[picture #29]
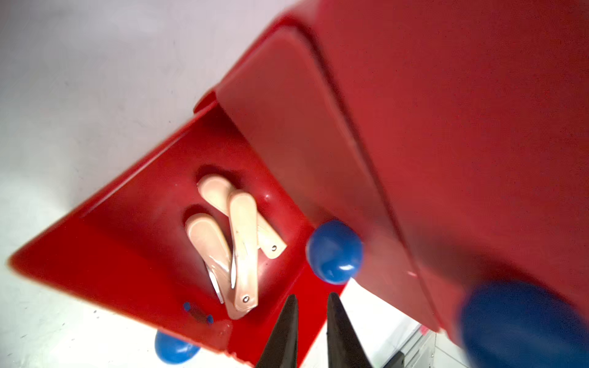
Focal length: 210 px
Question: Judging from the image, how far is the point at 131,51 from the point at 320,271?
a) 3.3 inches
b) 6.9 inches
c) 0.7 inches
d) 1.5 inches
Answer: b) 6.9 inches

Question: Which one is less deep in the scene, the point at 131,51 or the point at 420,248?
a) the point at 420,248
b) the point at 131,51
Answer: a) the point at 420,248

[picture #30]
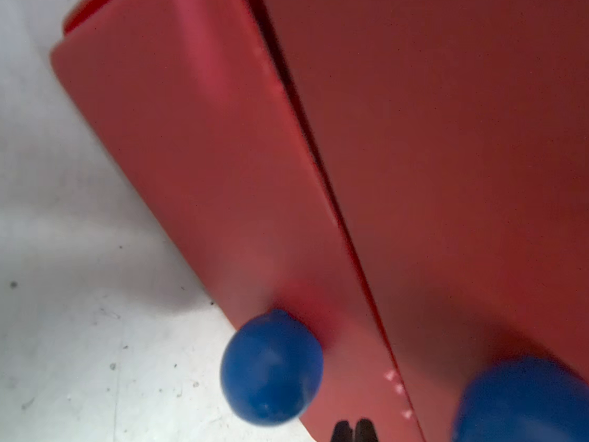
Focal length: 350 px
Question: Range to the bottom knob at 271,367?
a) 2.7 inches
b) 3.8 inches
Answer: b) 3.8 inches

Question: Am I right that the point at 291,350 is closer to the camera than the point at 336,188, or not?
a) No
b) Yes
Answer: a) No

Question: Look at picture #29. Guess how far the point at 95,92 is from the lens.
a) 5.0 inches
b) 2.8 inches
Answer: a) 5.0 inches

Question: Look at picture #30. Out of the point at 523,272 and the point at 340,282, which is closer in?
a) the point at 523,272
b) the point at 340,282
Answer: a) the point at 523,272

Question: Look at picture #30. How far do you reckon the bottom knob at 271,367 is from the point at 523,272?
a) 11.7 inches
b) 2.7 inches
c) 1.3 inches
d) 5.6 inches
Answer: b) 2.7 inches

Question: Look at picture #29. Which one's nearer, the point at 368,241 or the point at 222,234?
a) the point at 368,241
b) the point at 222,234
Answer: a) the point at 368,241

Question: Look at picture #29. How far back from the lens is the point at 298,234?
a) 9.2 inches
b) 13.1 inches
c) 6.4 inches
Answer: a) 9.2 inches

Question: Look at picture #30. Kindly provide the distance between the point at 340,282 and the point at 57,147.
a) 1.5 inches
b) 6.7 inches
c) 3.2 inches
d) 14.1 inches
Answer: c) 3.2 inches

